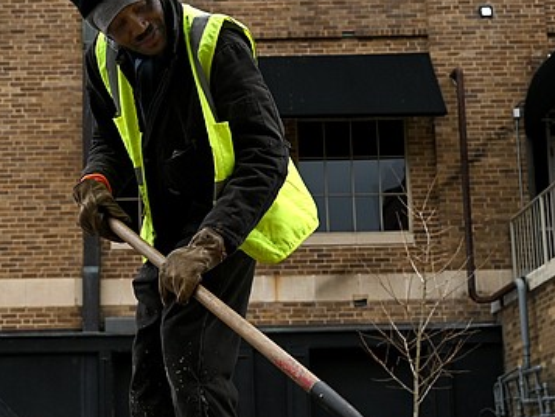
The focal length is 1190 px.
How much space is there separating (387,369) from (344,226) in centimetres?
207

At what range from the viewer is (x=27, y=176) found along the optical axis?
16.0 meters

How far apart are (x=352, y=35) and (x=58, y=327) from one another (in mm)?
5558

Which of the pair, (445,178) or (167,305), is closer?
(167,305)

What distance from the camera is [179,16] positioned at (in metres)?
4.04

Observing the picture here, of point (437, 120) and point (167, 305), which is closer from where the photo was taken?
point (167, 305)

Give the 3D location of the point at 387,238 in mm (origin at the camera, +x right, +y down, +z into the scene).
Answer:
(1470, 403, 15730)

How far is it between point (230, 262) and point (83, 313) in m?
11.8

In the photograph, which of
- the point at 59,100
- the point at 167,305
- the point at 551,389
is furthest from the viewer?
the point at 59,100

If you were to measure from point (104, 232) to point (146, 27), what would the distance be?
0.82 metres

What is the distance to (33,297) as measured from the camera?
15.6 meters

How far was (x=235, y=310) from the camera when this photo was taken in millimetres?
4086

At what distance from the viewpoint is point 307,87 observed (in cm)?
1548

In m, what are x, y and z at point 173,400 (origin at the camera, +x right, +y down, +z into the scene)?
(-0.34, 0.63, 3.85)

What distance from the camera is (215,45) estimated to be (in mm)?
4007

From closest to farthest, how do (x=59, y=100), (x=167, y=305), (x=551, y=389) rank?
(x=167, y=305)
(x=551, y=389)
(x=59, y=100)

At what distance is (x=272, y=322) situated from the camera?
1549 centimetres

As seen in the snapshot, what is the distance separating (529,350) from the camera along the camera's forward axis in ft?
47.3

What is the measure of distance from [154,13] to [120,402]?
1199 centimetres

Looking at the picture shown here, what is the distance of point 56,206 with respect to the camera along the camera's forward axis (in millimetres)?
15878

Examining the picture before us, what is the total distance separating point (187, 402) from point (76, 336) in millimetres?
11815

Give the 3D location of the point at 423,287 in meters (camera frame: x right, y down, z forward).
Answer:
(1.87, 1.00, 15.05)

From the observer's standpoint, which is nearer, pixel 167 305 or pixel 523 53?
pixel 167 305
